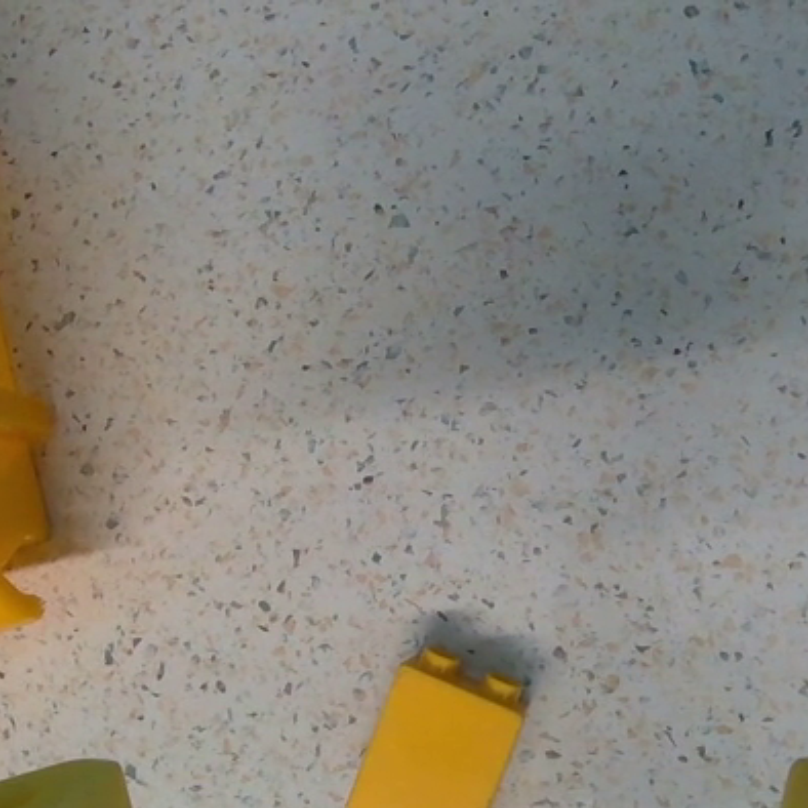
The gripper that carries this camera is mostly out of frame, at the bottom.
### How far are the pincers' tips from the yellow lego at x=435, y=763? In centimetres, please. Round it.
About 10 centimetres

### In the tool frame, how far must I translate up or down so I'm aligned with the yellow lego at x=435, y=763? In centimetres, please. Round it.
7 centimetres down

